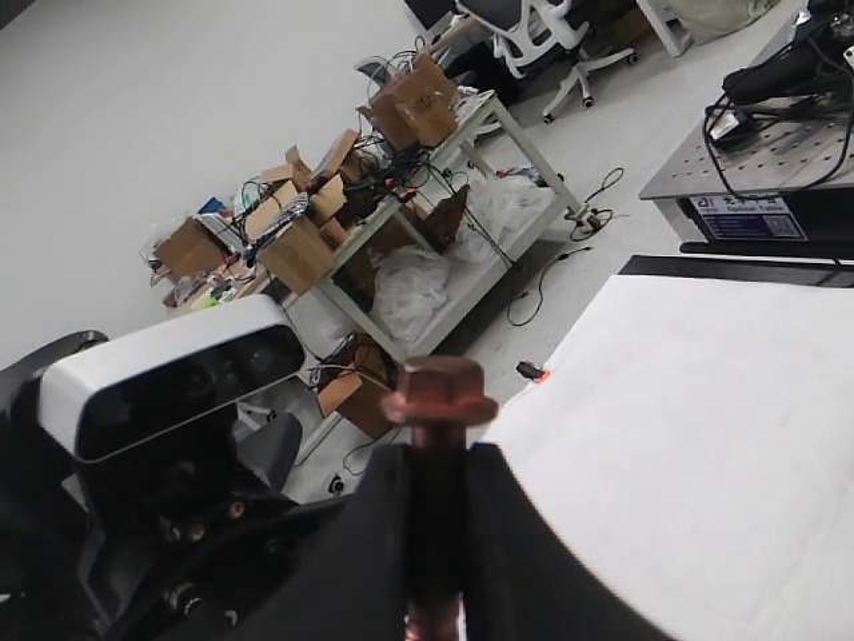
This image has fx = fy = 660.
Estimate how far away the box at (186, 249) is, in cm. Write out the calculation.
True size ≈ 23.1 cm
Edges: (172, 234), (204, 270)
Size in pixels = √((204 - 172)² + (270 - 234)²) = 48 px
Depth = focal length · true size / size in pixels = 660 · 23.1 / 48 = 317.6 cm
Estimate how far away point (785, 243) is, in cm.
71.4
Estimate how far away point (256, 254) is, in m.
2.301
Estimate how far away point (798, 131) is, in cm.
69.1
